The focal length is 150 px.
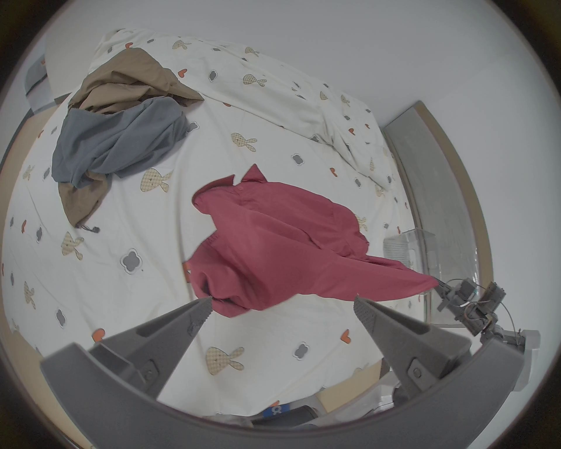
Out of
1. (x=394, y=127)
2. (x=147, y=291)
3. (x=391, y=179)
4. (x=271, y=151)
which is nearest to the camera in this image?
(x=147, y=291)

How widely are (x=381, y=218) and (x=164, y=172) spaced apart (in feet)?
2.471

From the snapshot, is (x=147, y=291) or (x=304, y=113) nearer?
(x=147, y=291)

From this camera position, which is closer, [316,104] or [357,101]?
[316,104]

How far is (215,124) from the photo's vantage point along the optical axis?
1.210ft

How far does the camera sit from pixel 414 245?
0.401 meters

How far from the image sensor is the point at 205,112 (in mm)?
368

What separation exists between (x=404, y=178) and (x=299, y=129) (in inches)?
33.88

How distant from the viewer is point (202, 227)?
292 millimetres

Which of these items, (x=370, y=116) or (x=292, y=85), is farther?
(x=370, y=116)

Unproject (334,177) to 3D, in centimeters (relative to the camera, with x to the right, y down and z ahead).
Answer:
(19.0, -16.9, 50.8)

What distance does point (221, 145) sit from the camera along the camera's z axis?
0.358 meters

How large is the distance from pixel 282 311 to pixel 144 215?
35.9 centimetres

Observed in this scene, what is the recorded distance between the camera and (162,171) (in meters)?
0.281

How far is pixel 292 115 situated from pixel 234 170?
0.318 meters

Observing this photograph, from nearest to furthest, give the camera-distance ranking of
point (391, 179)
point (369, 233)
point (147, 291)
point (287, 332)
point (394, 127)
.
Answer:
point (147, 291) < point (287, 332) < point (369, 233) < point (391, 179) < point (394, 127)

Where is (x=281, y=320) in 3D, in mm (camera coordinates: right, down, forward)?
(2, 213, 302)

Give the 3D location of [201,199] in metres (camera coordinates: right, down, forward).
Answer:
(-0.158, -0.050, 0.280)

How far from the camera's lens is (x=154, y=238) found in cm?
24.4

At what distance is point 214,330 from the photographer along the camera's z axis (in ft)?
0.802

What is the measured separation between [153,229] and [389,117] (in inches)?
62.02

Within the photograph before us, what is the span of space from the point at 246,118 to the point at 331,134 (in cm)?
31.2

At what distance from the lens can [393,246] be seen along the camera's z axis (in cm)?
48.1
